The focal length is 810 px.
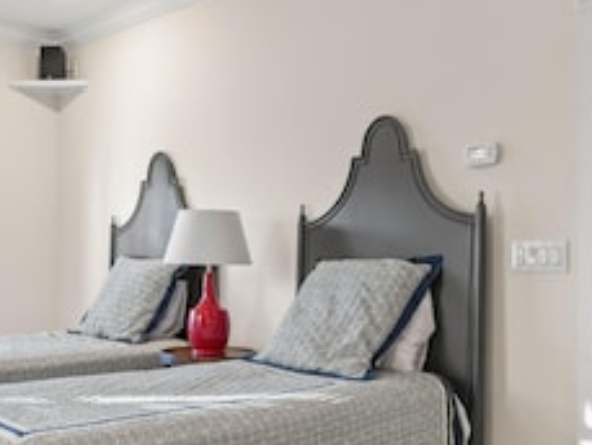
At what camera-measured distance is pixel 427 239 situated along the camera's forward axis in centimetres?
348

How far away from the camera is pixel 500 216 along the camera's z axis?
331cm

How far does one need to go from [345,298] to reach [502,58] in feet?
3.73

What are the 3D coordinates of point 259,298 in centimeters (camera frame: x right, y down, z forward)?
(-20, 40, 422)

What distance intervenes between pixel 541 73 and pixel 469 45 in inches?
13.9

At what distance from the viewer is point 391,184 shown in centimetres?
363

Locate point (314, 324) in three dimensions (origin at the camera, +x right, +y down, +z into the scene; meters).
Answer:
(0.06, 0.43, 3.39)

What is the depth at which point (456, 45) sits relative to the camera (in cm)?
349

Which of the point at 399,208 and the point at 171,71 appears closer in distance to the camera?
the point at 399,208

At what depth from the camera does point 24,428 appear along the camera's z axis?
2134mm

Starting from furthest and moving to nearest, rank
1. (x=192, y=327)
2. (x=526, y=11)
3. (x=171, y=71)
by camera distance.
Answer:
(x=171, y=71) > (x=192, y=327) > (x=526, y=11)

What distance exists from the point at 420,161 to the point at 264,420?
1503 millimetres

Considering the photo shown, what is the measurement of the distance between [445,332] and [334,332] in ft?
1.51

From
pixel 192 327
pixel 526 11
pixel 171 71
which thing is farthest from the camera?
pixel 171 71

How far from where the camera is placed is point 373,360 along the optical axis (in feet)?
10.6

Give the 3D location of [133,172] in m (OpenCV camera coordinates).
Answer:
(-1.04, -0.31, 5.08)

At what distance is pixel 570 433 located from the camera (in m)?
3.08

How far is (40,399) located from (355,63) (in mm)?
2145

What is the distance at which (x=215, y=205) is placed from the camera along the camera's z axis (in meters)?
4.49

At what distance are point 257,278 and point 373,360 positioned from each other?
3.86ft

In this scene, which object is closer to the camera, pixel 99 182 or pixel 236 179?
pixel 236 179

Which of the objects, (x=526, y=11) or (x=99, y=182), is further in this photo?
(x=99, y=182)

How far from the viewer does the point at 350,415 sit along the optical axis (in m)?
2.78
